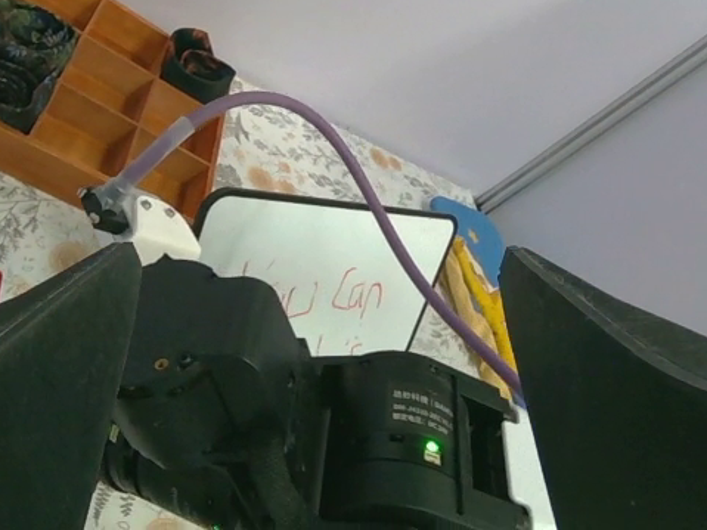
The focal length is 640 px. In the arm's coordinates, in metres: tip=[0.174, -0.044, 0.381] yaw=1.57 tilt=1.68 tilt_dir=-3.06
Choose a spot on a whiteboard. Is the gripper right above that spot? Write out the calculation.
Whiteboard: at (304, 242)
Where the gripper would land: (145, 407)
Offset right in the image ≈ 0.145 m
Offset up in the image ≈ 0.238 m
Image right, in the arm's axes = (cos(yaw), sin(yaw)) = (cos(1.57), sin(1.57)) = (0.001, 1.000)
Image up, in the arm's axes = (-sin(yaw), cos(yaw)) = (-1.000, 0.001)
Move = offset right × image right + offset up × image up = 0.145 × (0.001, 1.000) + 0.238 × (-1.000, 0.001) = (-0.238, 0.145) m
Goal = tip + move = (0.174, -0.044) + (-0.238, 0.145) = (-0.064, 0.101) m
Distance to move = √((-0.238)² + 0.145²) = 0.279 m
Lined up (within 0.02 m)? 0.279 ≥ 0.02, so no
